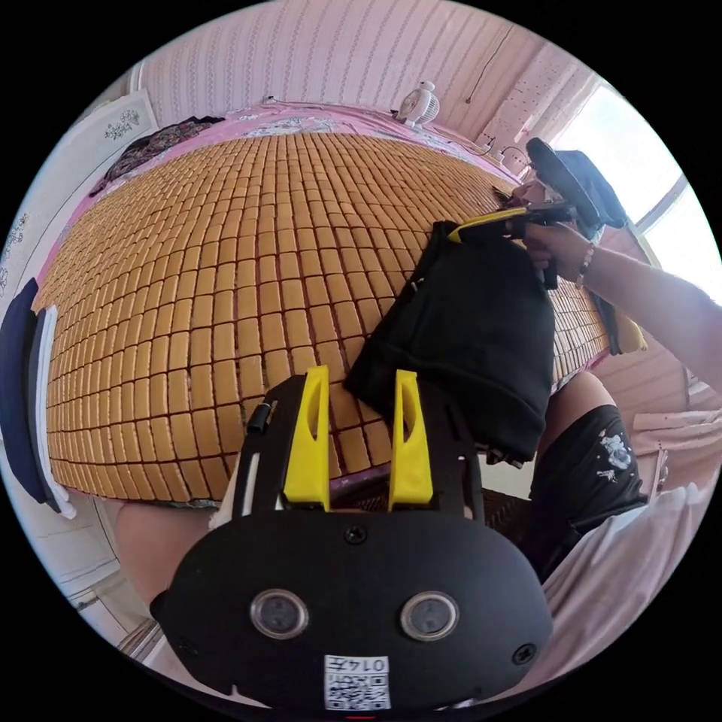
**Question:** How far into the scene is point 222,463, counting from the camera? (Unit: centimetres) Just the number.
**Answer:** 13.4

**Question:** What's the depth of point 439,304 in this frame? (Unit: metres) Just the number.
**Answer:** 0.201

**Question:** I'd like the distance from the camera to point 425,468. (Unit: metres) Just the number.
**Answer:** 0.068

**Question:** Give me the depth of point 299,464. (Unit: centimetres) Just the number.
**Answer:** 6.9

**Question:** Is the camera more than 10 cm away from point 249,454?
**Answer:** No

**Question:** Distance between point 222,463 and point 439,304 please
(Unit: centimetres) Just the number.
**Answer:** 24.2

